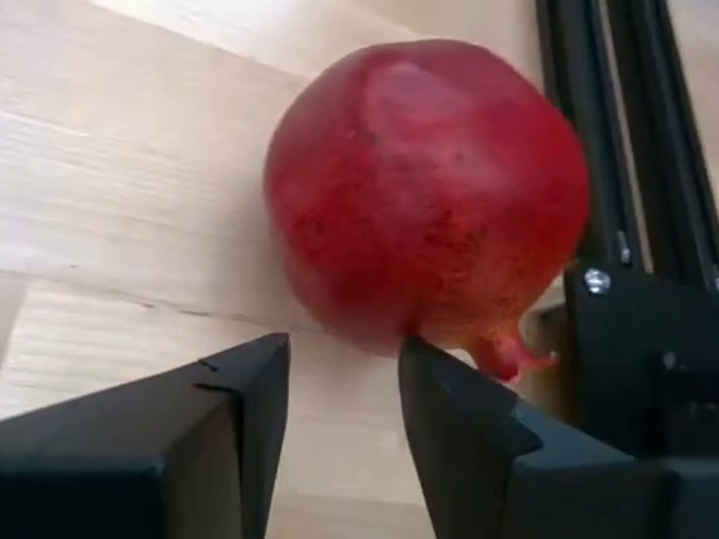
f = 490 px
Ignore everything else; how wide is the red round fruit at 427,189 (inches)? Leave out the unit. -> 3
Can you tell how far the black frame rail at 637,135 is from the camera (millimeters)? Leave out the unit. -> 245
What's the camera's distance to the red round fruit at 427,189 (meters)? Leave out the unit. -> 0.09
